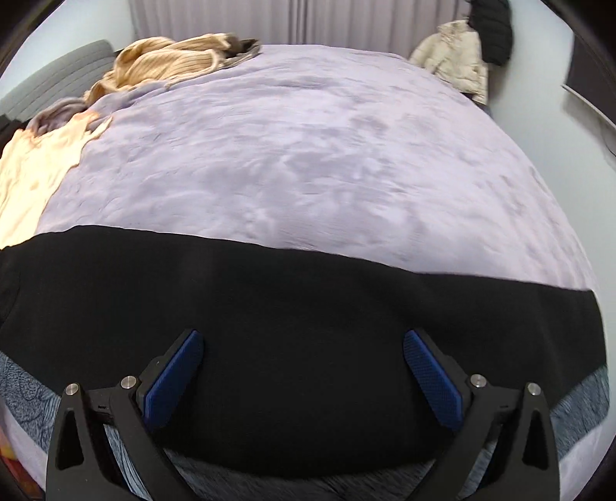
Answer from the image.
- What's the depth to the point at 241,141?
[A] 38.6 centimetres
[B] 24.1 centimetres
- [B] 24.1 centimetres
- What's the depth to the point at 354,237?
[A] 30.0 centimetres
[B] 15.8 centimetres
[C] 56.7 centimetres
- [B] 15.8 centimetres
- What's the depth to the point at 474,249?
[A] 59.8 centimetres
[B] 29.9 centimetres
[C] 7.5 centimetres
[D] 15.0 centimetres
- [D] 15.0 centimetres
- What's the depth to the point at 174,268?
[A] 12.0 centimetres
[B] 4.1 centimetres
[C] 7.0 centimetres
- [A] 12.0 centimetres
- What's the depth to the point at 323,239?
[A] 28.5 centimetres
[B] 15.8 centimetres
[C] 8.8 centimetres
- [B] 15.8 centimetres
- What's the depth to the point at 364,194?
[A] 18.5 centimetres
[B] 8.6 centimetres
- [A] 18.5 centimetres
